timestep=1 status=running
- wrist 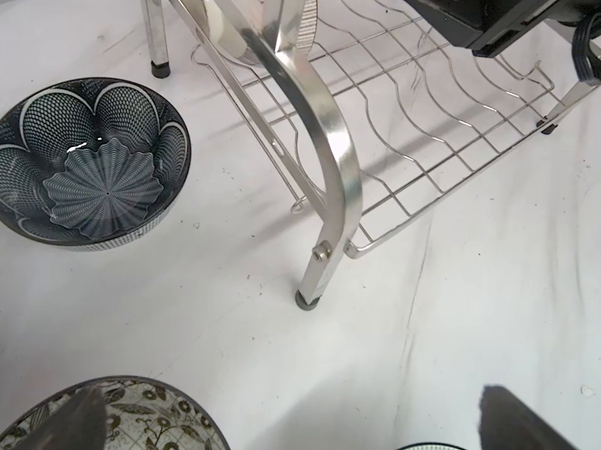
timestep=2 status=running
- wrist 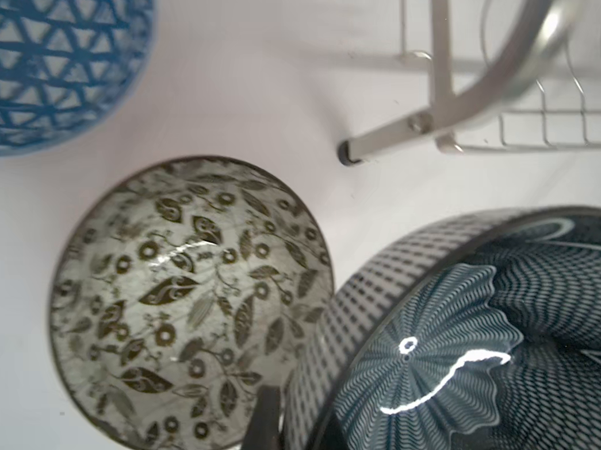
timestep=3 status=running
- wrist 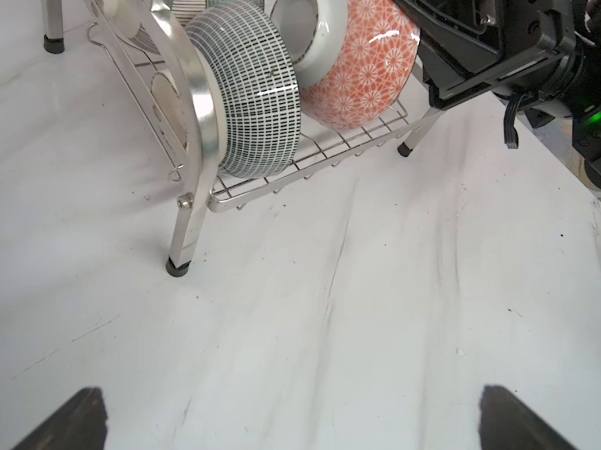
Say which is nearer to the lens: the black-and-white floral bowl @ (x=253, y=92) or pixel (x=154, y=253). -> black-and-white floral bowl @ (x=253, y=92)
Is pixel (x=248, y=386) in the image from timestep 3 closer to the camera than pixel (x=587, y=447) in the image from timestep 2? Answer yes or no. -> No.
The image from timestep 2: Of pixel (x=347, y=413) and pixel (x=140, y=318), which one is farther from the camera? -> pixel (x=140, y=318)
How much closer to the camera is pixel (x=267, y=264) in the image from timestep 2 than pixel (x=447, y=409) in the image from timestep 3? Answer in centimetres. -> 11.1
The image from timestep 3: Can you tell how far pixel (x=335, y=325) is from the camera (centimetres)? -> 31.8
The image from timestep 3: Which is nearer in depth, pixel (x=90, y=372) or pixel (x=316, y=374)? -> pixel (x=90, y=372)
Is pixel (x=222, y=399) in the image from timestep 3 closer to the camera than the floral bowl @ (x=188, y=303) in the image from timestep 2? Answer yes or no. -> No.
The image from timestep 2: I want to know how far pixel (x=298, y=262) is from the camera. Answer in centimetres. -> 19.7
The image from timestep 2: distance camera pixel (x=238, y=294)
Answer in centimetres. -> 21.5
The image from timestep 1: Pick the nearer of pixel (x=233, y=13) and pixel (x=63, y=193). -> pixel (x=233, y=13)
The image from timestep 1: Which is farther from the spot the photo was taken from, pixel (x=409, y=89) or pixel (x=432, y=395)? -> pixel (x=409, y=89)
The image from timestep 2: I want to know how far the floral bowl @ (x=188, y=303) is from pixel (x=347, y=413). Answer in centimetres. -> 11.4
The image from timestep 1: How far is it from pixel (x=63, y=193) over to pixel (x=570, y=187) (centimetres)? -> 42.7
